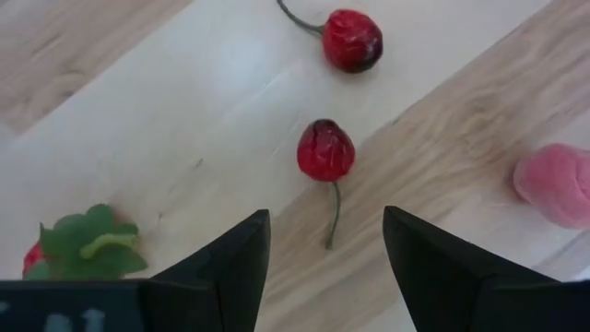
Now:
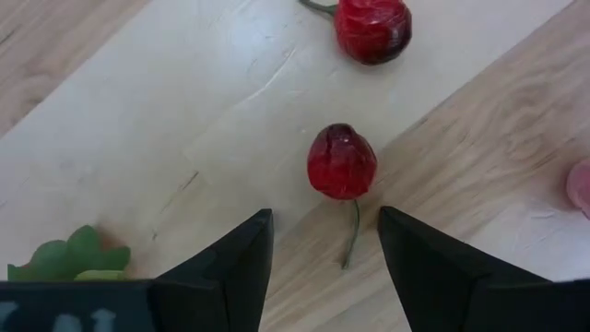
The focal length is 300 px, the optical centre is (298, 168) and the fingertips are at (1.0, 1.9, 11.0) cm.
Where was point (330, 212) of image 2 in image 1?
[315, 197]
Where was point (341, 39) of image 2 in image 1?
[327, 52]
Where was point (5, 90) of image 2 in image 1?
[43, 85]
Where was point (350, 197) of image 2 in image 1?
[332, 179]
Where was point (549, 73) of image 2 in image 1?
[496, 87]
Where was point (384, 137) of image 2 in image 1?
[362, 134]
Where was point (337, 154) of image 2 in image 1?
[322, 142]
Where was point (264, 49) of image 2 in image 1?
[263, 59]
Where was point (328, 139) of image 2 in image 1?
[315, 130]
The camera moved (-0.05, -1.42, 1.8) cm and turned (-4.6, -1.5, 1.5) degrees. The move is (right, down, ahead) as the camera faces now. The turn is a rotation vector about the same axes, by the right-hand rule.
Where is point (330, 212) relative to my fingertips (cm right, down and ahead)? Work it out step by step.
Match in image 1: (315, 197)
Lens distortion: small
With the camera's turn undone = (315, 197) rotated by (4.6, 1.5, -1.5) degrees = (323, 172)
Shift in y = 172 - 212 = -40 px
Pixels from centre = 172 - 168 = 4 px
Depth = (focal length * move down - pixels from centre * move ahead) / shift = (300 * (-1.42) - 4 * 1.8) / (-40) = (-426 - 7.2) / (-40) = -433.2 / (-40) = 10.8 cm
Right of the camera = (x - centre x) * depth / focal length = (330 - 298) * 10.8 / 300 = 1.2 cm
Down from the camera = (y - centre y) * depth / focal length = (212 - 168) * 10.8 / 300 = 1.6 cm
Offset = (right, down, depth) - fingertips = (1.2, 1.6, 10.8) - (1.0, 1.9, 11.0) = (0.2, -0.3, -0.2) cm
Between the fingers? yes
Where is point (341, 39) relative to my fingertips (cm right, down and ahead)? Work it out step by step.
Match in image 1: (327, 52)
Lens distortion: small
With the camera's turn undone = (327, 52) rotated by (4.6, 1.5, -1.5) degrees = (333, 22)
Shift in y = 22 - 39 = -17 px
Pixels from centre = 22 - 168 = -146 px
Depth = (focal length * move down - pixels from centre * move ahead) / shift = (300 * (-1.42) - (-146) * 1.8) / (-17) = (-426 - (-262.8)) / (-17) = -163.2 / (-17) = 9.6 cm
Right of the camera = (x - centre x) * depth / focal length = (341 - 298) * 9.6 / 300 = 1.4 cm
Down from the camera = (y - centre y) * depth / focal length = (39 - 168) * 9.6 / 300 = -4.1 cm
Offset = (right, down, depth) - fingertips = (1.4, -4.1, 9.6) - (1.0, 1.9, 11.0) = (0.4, -6.0, -1.4) cm
Between the fingers? no
